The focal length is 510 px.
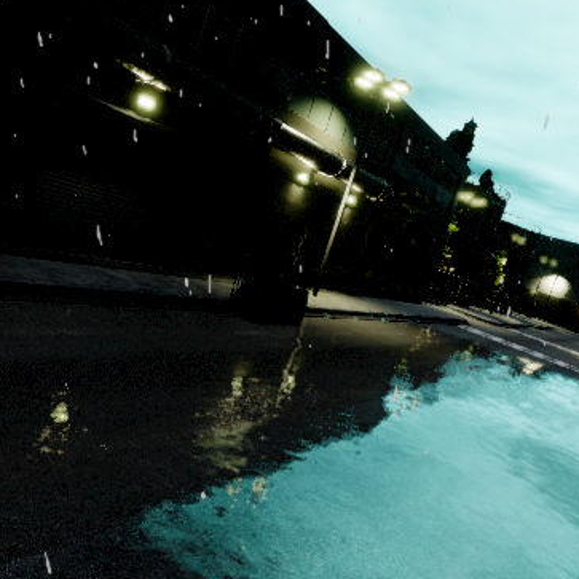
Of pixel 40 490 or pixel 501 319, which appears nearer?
pixel 40 490

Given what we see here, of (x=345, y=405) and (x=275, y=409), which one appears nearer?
(x=275, y=409)

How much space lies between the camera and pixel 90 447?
5998 mm

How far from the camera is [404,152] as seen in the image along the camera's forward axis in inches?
1147

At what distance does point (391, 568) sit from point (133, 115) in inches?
573

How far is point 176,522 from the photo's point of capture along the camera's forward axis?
5.08 m

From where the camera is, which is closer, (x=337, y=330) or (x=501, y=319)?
(x=337, y=330)

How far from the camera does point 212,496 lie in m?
5.69

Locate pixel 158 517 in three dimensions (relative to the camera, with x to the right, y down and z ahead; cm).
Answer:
(-126, 225, 509)

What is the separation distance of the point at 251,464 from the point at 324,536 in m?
1.49

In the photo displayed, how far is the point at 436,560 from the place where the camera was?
5.66 metres

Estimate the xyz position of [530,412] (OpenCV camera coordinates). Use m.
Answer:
(7.20, 3.68, 14.59)

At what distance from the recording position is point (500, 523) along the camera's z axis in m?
6.99

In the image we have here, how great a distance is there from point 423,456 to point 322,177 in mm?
17689

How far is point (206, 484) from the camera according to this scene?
5.91m

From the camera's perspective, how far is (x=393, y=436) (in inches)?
363

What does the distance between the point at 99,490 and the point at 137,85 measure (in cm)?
1349

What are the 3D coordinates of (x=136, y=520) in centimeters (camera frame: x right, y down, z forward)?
(-144, 221, 495)

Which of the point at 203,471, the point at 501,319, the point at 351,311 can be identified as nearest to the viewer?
the point at 203,471

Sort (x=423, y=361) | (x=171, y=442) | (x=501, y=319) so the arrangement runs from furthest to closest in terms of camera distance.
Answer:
(x=501, y=319)
(x=423, y=361)
(x=171, y=442)

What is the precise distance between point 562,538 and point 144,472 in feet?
19.6

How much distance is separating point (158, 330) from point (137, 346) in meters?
1.47

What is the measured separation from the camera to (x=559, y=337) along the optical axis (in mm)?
59686
